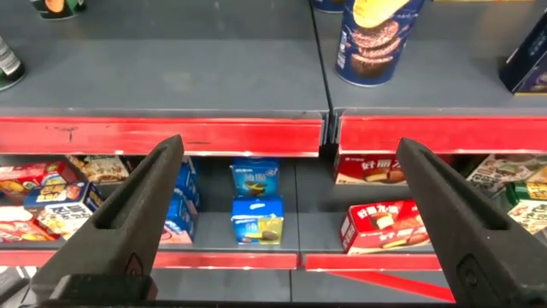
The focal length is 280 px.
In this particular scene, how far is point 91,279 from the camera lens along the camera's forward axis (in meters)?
0.062

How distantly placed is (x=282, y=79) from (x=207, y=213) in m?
0.467

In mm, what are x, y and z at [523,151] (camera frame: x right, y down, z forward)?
(278, -2, 305)

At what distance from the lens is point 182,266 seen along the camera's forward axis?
2.145ft

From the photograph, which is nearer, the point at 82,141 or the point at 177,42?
the point at 82,141

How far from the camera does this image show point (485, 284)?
2.84 inches

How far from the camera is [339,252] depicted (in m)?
0.631

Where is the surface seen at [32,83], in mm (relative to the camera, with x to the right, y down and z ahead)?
(-282, -82, 328)

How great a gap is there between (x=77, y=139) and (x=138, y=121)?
73 millimetres

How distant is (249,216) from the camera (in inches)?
21.42

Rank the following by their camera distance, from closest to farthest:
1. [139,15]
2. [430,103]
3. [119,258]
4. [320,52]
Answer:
[119,258] < [430,103] < [320,52] < [139,15]

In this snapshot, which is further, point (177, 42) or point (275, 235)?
point (275, 235)

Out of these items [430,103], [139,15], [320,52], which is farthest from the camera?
[139,15]

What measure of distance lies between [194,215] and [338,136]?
1.556 ft

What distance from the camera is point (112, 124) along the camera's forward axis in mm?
295

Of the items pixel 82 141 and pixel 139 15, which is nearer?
pixel 82 141

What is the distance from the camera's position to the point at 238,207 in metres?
0.552

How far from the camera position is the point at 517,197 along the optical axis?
0.529 m

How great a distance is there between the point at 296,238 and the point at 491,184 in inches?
19.71

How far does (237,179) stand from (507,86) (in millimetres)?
492

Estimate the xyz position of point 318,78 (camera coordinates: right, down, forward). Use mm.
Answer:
(55, -88, 329)

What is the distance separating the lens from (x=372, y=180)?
2.392 ft

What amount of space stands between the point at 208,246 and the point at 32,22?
51.8cm
